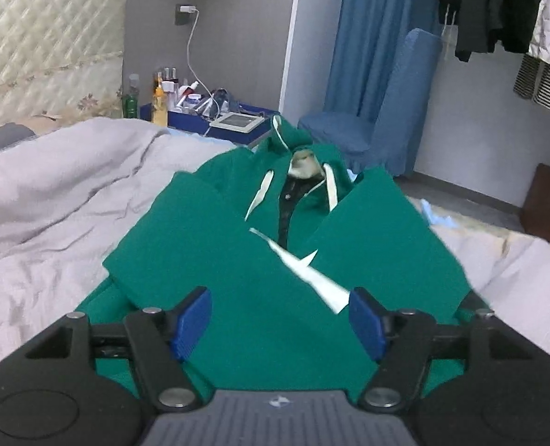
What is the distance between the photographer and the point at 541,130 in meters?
1.705

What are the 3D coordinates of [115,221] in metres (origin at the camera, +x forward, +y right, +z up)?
(0.537, -0.264, 0.002)

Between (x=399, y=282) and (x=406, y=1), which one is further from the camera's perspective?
(x=406, y=1)

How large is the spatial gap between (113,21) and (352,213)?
0.995 m

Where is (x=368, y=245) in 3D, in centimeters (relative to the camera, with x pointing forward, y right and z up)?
(46.5, 12.7, -3.0)

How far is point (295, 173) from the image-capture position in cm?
65.6

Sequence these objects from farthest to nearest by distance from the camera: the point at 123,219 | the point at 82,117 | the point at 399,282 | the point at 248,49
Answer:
the point at 248,49
the point at 82,117
the point at 123,219
the point at 399,282

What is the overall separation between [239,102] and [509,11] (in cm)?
116.9

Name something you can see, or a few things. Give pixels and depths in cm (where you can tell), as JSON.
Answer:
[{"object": "pale grey bedspread", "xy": [16, 228], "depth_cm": 44.4}, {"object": "white drawstrings", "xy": [258, 198], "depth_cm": 57.9}, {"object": "blue covered chair", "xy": [379, 117], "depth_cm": 139.9}, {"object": "green hoodie", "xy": [263, 293]}]

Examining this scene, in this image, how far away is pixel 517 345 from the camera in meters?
0.072

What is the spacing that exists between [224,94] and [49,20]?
2.518ft

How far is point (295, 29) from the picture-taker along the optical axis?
125.9cm

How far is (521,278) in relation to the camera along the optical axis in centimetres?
50.8

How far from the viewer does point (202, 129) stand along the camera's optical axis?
1.206 m

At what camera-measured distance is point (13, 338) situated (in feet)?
1.009

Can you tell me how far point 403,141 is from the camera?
1466 mm

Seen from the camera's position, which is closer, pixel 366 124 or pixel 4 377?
pixel 4 377

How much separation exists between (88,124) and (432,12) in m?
1.836
